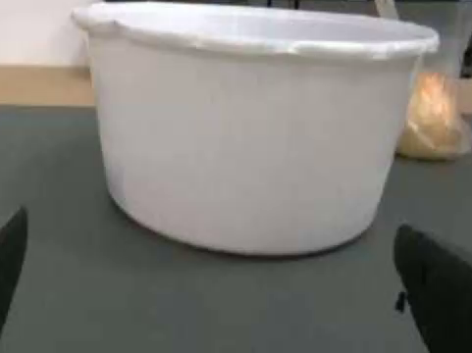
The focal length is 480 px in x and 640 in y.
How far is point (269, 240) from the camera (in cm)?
26.8
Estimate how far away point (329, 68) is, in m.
0.227
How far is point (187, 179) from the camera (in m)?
0.258
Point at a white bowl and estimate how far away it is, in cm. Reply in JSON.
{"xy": [251, 130], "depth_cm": 23.9}
